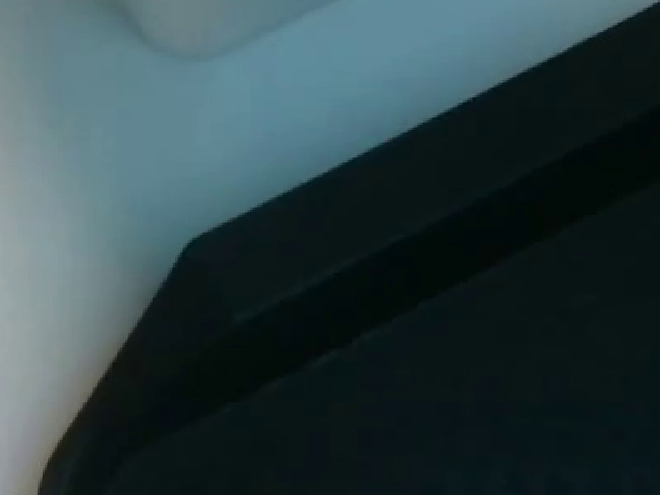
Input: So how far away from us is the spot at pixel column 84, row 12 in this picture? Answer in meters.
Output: Around 0.439 meters.
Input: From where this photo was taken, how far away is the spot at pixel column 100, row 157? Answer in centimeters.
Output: About 42.4 centimeters.
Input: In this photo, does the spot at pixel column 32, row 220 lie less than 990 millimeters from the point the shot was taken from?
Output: Yep
